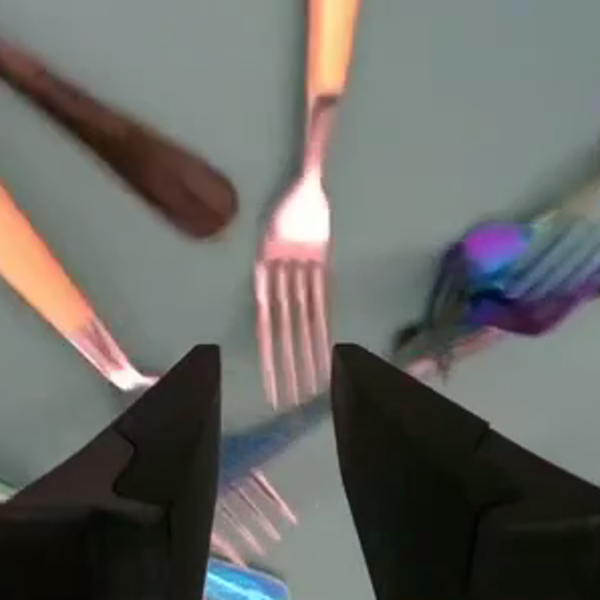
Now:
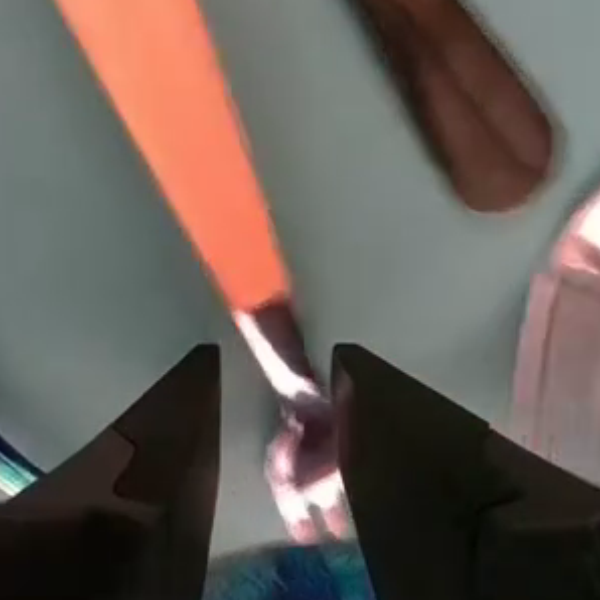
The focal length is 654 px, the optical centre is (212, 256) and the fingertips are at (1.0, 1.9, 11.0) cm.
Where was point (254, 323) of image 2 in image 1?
[82, 340]
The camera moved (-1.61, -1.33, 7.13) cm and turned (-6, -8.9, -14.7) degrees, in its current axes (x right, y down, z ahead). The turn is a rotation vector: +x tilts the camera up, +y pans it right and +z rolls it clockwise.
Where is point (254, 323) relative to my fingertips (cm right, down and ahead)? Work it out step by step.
Same point in image 1: (82, 340)
Lens distortion: small
With the camera's turn undone = (82, 340) rotated by (6, 8.9, 14.7) degrees = (177, 249)
Parallax in x = 177 − 254 = -77 px
Pixels from centre = 177 − 212 = -35 px
Depth = (focal length × move right − pixels from centre × move ahead) / parallax = (654 × (-1.61) − (-35) × 7.13) / (-77) = (-1052.94 − (-249.55)) / (-77) = -803.39 / (-77) = 10.4 cm
Right of the camera = (x − centre x) × depth / focal length = (254 − 212) × 10.4 / 654 = 0.7 cm
Down from the camera = (y − centre y) × depth / focal length = (323 − 256) × 10.4 / 654 = 1.1 cm
Offset = (right, down, depth) − fingertips = (0.7, 1.1, 10.4) − (1.0, 1.9, 11.0) = (-0.3, -0.8, -0.6) cm
Between the fingers? yes
